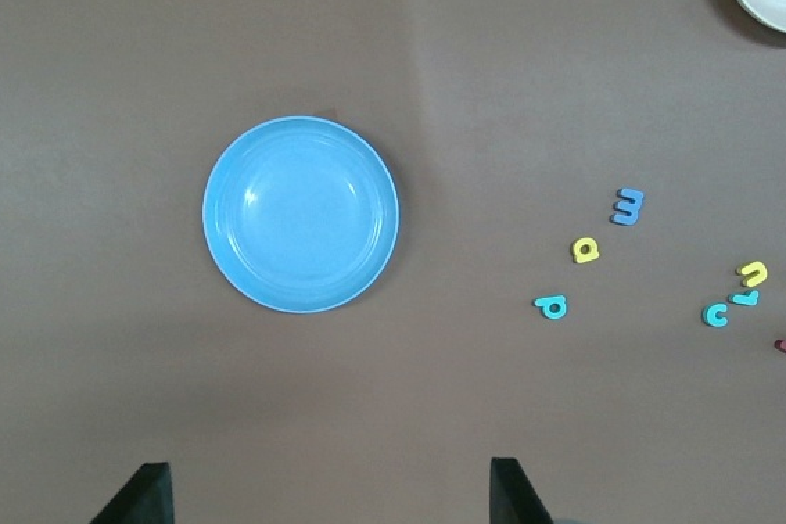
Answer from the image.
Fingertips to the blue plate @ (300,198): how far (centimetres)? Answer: 41.8 centimetres.
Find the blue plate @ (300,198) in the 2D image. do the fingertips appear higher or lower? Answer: Lower.
